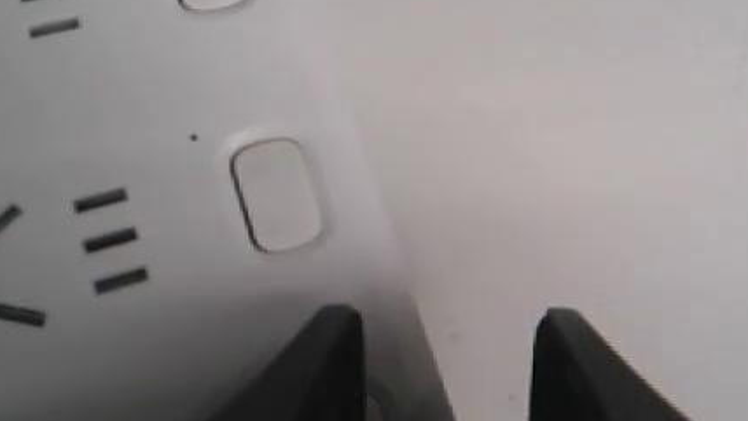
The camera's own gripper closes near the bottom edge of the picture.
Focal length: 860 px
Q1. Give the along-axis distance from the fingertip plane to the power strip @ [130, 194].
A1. 0.015m.

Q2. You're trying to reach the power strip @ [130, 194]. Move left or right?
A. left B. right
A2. A

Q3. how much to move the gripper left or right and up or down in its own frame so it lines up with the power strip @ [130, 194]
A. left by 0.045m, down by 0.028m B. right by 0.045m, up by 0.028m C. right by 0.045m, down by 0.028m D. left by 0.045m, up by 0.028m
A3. D

